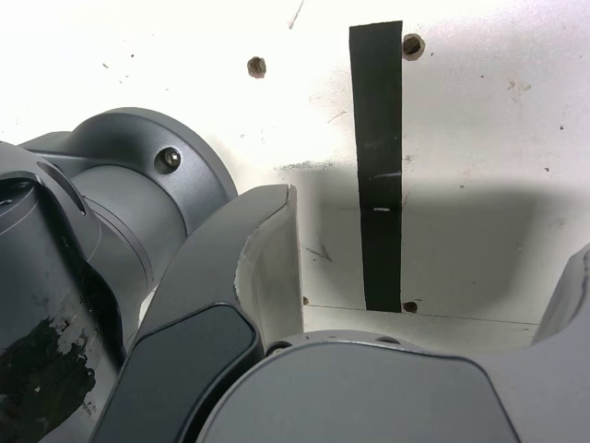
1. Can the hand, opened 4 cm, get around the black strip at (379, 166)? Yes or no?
Yes
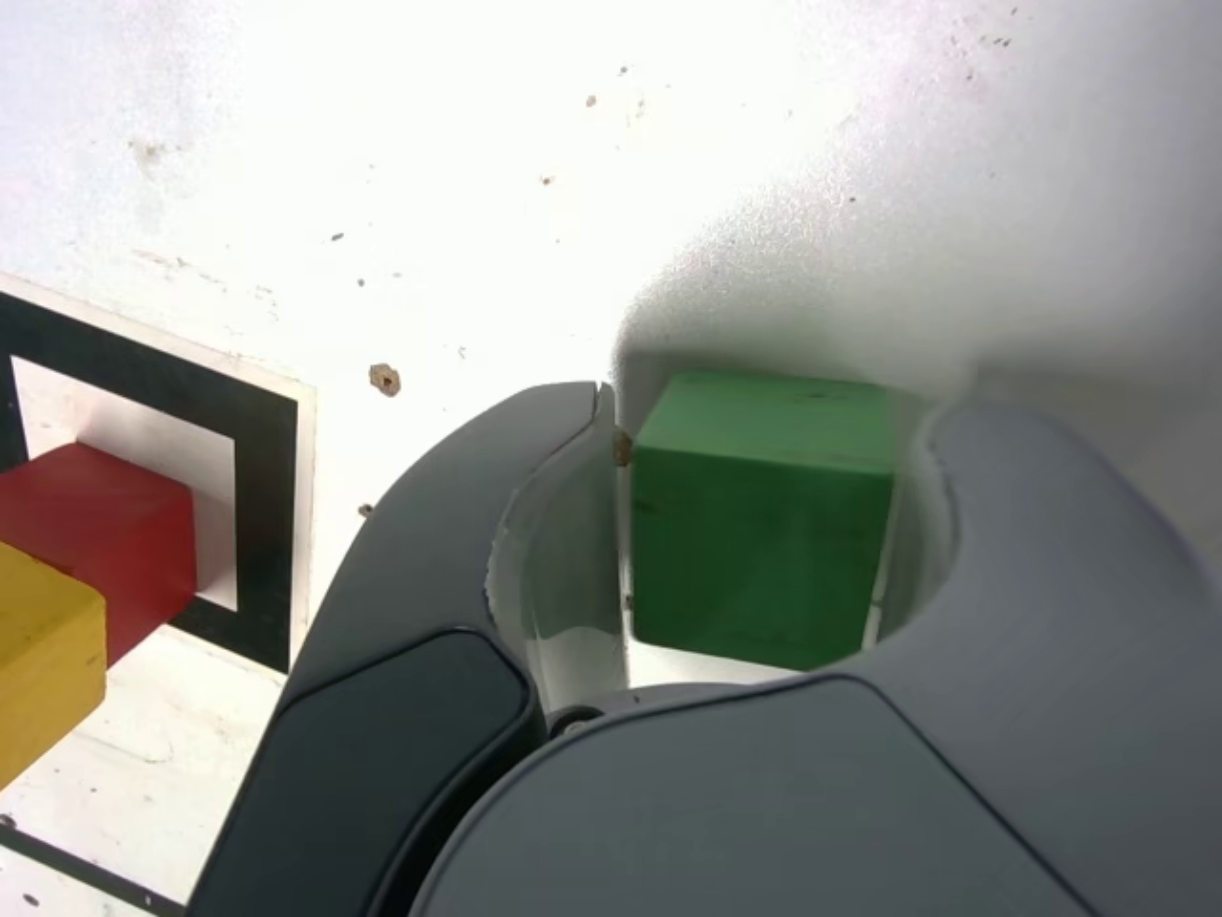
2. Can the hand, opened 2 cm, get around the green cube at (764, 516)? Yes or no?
No
